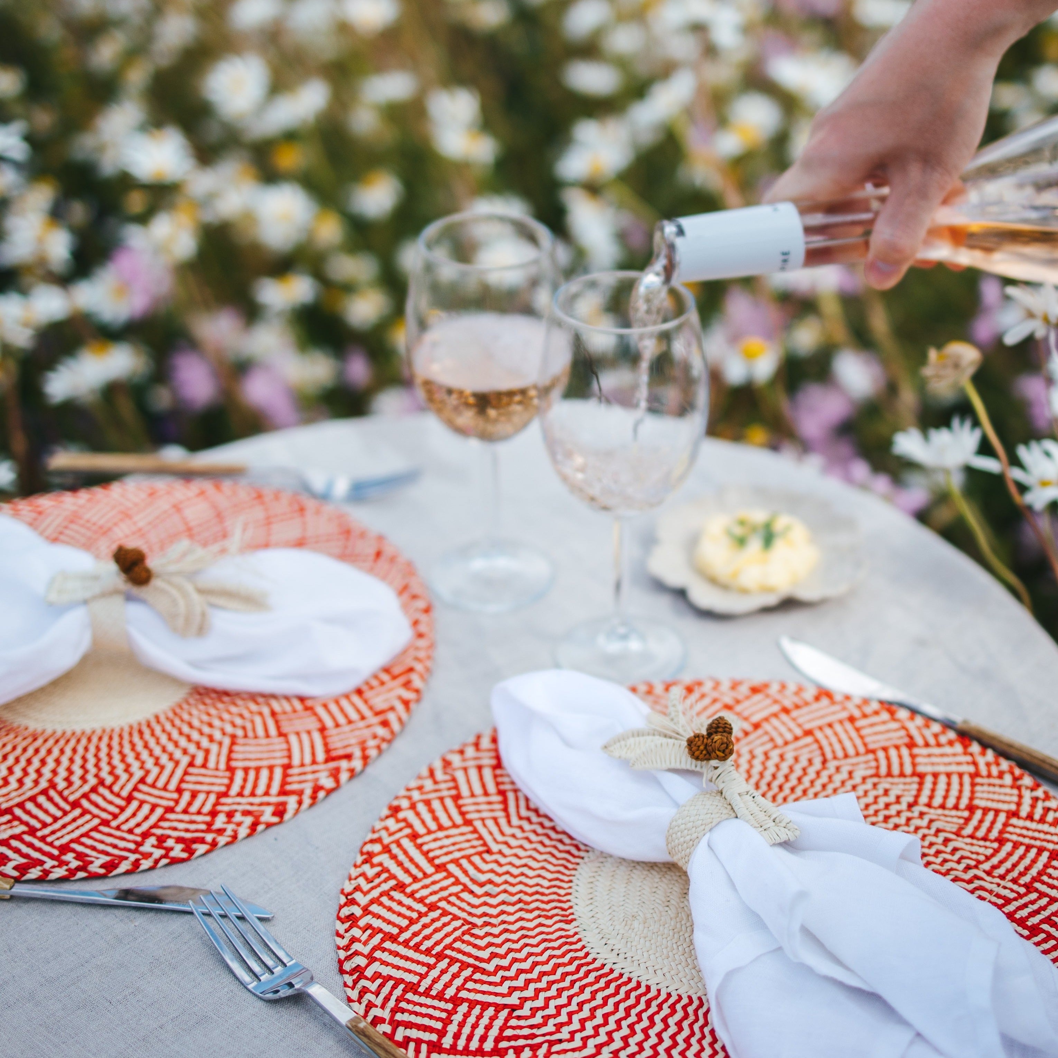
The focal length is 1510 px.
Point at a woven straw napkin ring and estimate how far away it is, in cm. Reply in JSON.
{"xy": [155, 590], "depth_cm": 73.0}
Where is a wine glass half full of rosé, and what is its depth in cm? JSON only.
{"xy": [486, 377], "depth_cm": 79.5}
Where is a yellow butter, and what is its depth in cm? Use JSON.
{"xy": [756, 550], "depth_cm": 80.2}
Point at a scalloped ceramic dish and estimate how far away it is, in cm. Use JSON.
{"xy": [731, 501], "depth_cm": 88.1}
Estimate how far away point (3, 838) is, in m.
0.652
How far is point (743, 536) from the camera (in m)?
0.810
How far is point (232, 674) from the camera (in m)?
0.728
